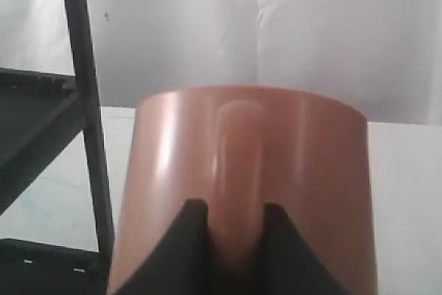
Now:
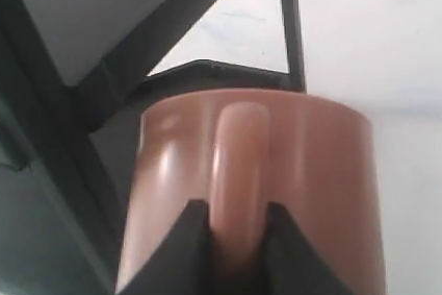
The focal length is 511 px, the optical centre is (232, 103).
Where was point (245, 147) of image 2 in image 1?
moved
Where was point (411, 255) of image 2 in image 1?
out of view
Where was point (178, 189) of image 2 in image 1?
moved
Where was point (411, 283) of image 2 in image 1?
out of view
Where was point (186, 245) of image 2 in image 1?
on the gripper
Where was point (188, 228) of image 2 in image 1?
on the gripper
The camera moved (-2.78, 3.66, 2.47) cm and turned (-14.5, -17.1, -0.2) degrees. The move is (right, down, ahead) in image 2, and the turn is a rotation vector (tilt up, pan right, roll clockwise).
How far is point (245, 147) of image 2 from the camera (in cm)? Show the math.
Match in image 1: it moved, so can't triangulate
Estimated depth ~ 10.2 cm
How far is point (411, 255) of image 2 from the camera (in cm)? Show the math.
Match in image 1: out of view, so can't triangulate
Estimated depth ~ 30.5 cm
